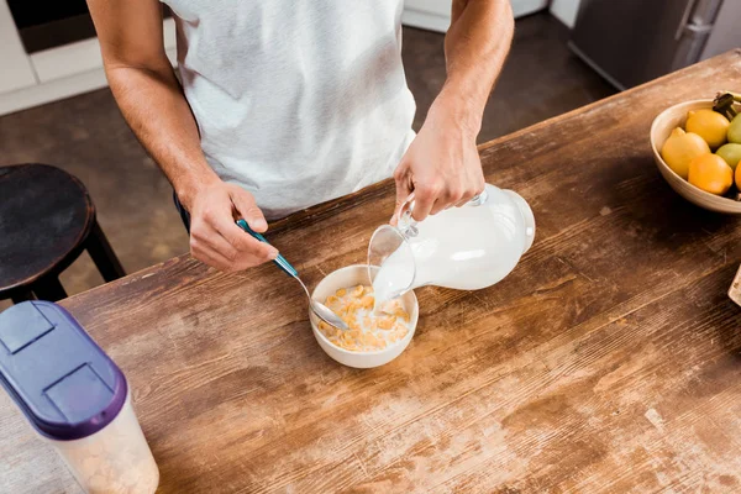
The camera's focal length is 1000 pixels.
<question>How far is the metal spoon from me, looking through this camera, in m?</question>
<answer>Around 1.31 m.</answer>
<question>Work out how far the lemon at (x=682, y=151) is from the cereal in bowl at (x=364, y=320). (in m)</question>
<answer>Around 0.53 m.</answer>
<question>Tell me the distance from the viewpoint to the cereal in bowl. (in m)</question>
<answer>Around 1.30 m.</answer>
